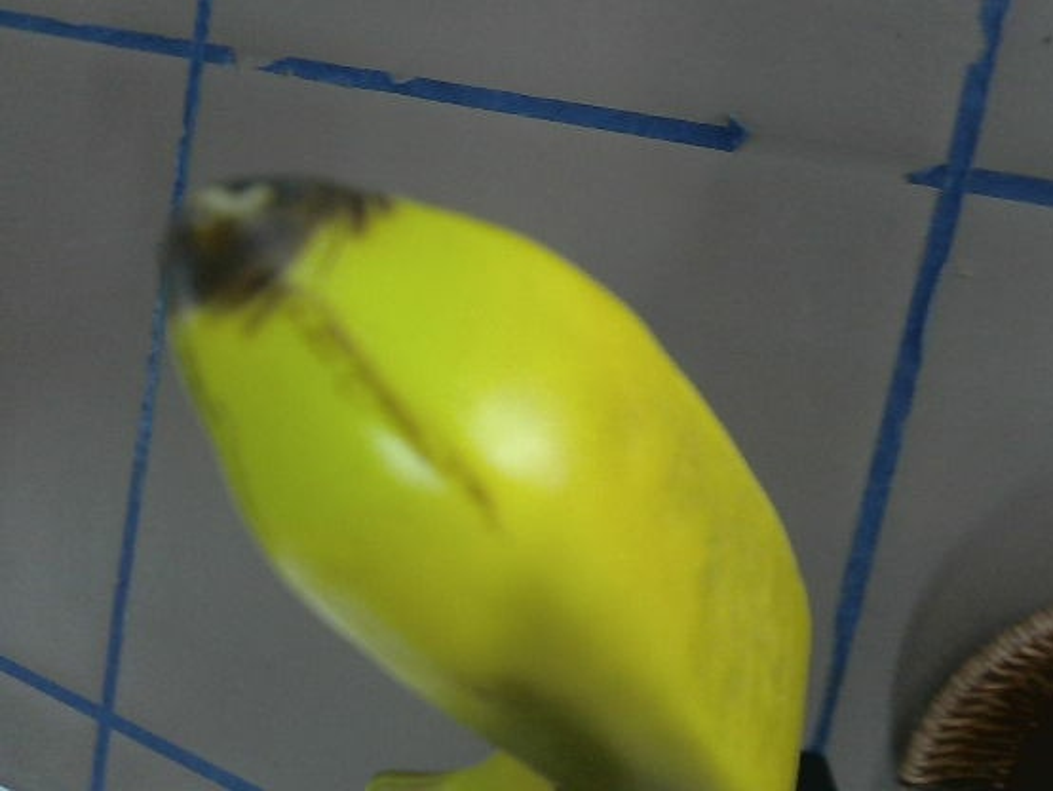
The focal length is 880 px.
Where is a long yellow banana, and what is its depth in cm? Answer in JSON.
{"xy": [476, 463], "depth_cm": 10.0}
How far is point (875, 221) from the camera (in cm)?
36.6
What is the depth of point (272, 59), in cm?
46.7
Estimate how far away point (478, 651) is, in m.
0.104
